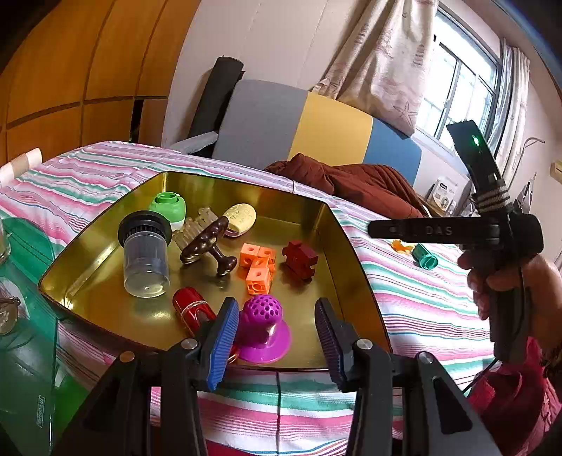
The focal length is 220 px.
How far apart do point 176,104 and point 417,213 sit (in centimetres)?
150.8

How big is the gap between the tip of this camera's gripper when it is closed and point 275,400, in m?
0.085

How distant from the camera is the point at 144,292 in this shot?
0.522 feet

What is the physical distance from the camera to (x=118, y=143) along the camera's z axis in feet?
1.756

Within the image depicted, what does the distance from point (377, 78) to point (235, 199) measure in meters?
1.147

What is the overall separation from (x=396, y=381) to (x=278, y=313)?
103 mm

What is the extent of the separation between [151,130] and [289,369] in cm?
146.4

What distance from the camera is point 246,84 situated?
897 millimetres

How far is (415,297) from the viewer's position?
0.955 feet

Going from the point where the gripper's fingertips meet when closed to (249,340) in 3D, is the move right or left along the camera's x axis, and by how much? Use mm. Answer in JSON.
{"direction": "left", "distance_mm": 20}

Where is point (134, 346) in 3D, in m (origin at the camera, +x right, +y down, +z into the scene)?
(-0.082, 0.059, 0.094)

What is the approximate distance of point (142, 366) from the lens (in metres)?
0.064

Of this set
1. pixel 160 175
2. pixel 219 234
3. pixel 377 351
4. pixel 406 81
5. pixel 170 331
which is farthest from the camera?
pixel 406 81

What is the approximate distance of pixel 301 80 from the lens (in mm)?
1033

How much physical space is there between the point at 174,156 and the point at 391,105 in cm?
110.6

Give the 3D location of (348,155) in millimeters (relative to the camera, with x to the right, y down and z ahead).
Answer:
(371, -464, 1010)

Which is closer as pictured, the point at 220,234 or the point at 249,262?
the point at 220,234

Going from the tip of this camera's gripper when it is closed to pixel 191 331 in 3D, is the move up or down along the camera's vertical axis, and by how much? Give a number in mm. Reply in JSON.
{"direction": "down", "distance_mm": 33}

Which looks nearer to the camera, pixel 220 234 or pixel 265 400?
pixel 265 400

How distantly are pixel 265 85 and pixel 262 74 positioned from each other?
9.18 inches

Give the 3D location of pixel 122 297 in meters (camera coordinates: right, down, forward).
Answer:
(-0.148, 0.051, 0.164)

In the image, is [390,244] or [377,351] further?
[390,244]

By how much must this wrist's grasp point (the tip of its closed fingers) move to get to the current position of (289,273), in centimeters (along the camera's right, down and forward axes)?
(1.6, 0.1, 13.2)

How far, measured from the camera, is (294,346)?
182 mm

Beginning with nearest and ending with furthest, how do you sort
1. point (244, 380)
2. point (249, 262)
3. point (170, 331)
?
point (244, 380) → point (170, 331) → point (249, 262)

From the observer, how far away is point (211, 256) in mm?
248

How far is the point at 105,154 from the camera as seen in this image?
1.432 ft
